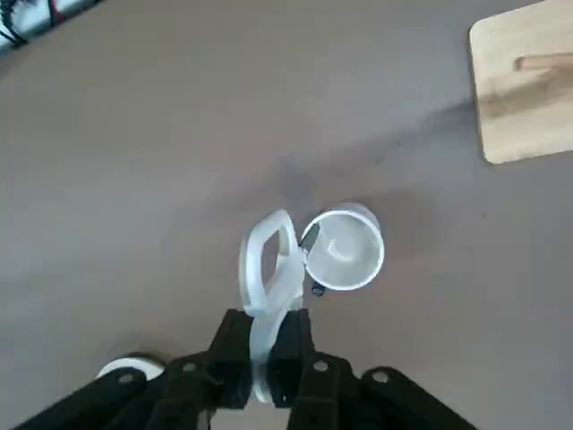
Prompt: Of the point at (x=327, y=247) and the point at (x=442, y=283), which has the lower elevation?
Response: point at (x=442, y=283)

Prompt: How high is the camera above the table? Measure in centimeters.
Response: 46.8

